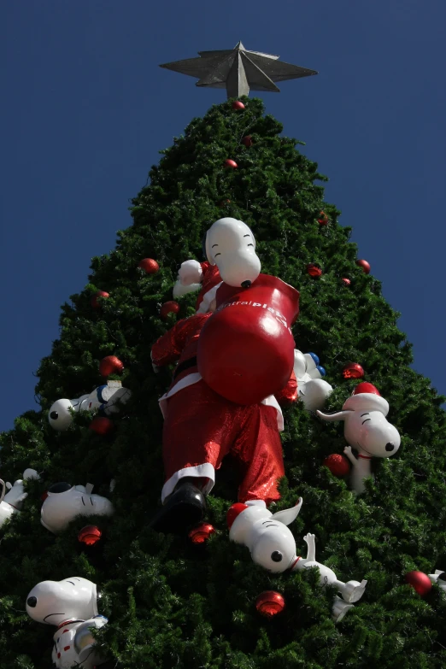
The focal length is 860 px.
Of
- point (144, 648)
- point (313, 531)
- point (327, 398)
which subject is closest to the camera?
point (144, 648)

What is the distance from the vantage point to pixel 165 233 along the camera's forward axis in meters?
6.38

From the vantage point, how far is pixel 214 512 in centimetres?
382

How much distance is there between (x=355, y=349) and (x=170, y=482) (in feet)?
6.87

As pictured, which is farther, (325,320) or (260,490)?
(325,320)

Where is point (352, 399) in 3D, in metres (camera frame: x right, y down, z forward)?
(0.68, 0.34, 4.56)

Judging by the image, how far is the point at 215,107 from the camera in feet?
29.6

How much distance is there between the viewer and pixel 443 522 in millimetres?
4262

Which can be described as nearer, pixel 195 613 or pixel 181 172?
pixel 195 613

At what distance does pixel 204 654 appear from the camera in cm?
308

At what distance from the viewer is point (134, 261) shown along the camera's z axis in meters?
6.20

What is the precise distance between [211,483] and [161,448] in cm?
54

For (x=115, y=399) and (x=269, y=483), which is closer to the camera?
(x=269, y=483)

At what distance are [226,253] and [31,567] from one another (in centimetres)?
177

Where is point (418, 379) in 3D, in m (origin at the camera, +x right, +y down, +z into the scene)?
(1.29, 0.30, 5.69)

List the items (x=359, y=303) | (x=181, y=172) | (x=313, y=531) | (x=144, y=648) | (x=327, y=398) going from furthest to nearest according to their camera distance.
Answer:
(x=181, y=172) > (x=359, y=303) > (x=327, y=398) > (x=313, y=531) > (x=144, y=648)

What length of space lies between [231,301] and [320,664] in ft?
5.97

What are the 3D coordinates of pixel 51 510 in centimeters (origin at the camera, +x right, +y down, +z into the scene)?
(-79, 81, 397)

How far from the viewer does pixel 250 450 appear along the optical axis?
13.6 feet

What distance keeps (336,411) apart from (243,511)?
51.4 inches

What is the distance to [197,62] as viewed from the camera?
10695mm

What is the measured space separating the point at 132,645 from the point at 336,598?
820mm

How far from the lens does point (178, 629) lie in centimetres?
327
